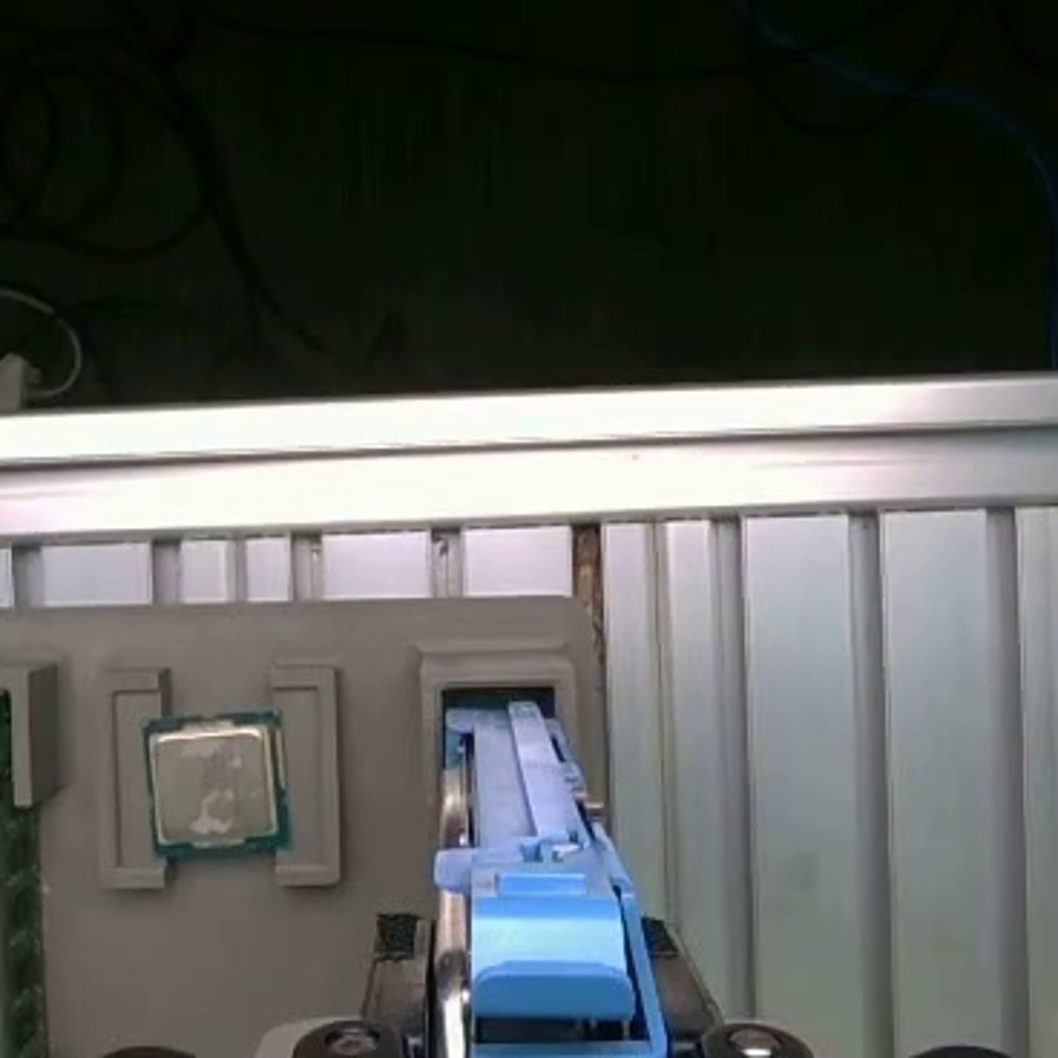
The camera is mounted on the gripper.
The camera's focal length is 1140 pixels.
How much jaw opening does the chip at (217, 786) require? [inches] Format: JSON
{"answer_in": 1.4}

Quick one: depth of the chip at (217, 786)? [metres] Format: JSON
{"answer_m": 0.304}

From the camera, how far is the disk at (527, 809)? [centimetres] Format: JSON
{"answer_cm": 18.3}

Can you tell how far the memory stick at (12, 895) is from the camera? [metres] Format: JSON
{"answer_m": 0.297}

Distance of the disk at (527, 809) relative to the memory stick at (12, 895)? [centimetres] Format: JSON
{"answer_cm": 18.0}

